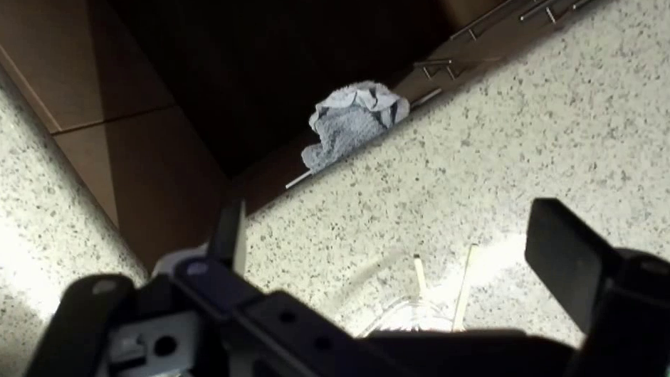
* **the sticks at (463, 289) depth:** 20.9 inches
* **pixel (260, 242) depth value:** 20.0 inches
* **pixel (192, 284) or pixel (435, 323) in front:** pixel (192, 284)
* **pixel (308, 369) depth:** 3.2 inches
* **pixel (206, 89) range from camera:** 49.3 inches
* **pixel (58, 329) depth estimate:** 3.6 inches
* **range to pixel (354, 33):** 49.9 inches
